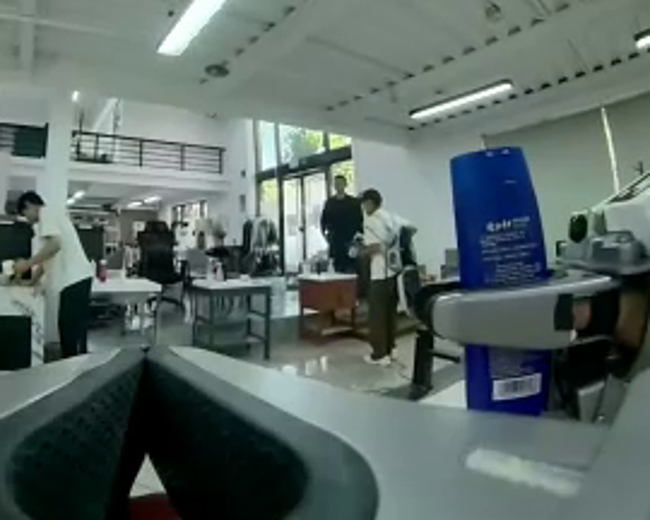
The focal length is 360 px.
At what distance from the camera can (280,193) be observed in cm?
493.3

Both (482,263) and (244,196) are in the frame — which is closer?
(482,263)

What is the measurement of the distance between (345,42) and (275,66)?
28.55 inches

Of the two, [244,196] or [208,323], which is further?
[244,196]

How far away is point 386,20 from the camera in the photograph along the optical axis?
8.896 ft

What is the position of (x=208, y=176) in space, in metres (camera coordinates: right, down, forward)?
(-1.464, -1.064, 4.536)

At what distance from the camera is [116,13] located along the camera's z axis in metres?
1.94

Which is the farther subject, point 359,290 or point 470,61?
point 359,290

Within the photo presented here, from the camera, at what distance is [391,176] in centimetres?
540.1

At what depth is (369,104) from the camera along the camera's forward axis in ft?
14.76

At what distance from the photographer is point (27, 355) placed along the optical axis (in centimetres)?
203.1

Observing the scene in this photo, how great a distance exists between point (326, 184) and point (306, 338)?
1.97m

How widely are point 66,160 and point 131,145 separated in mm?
1578

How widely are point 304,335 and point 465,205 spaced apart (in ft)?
14.21

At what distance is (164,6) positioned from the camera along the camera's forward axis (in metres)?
2.01

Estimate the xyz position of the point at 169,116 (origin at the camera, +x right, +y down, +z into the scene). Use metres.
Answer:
(-1.931, -1.870, 4.231)

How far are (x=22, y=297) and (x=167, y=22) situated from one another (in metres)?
2.42

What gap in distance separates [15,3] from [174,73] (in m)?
1.75

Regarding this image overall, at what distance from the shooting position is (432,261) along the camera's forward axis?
18.170ft

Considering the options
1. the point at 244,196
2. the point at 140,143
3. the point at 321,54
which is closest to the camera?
the point at 321,54

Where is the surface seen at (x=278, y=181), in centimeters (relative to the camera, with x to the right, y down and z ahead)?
(-58.9, -103.5, 491.1)

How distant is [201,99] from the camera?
3.44 m

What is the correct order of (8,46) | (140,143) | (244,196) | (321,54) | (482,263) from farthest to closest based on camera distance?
(244,196) > (140,143) > (321,54) > (8,46) > (482,263)
